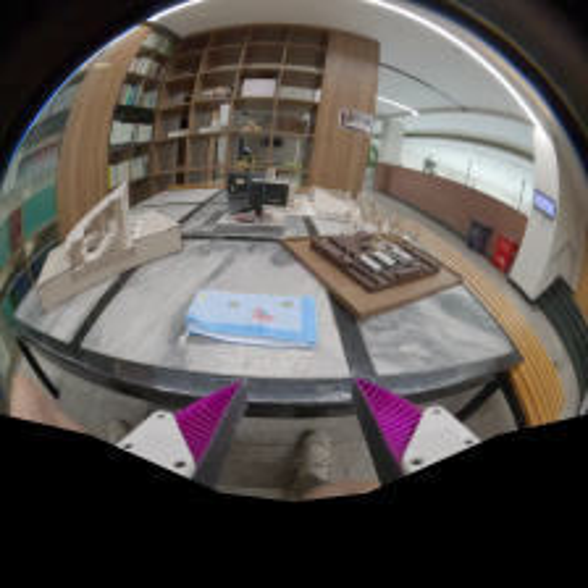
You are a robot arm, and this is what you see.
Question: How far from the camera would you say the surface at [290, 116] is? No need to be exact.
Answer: About 287 centimetres from the camera.

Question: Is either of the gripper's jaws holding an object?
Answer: No, both jaws are empty.

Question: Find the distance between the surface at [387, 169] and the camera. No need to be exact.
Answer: Close to 576 centimetres.

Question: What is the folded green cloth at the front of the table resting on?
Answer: The folded cloth is blue, and it's on a marble-look tabletop.

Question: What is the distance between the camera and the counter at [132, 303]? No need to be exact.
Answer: Roughly 44 centimetres from the viewpoint.

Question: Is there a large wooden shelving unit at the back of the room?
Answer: Yes, against the back wall.

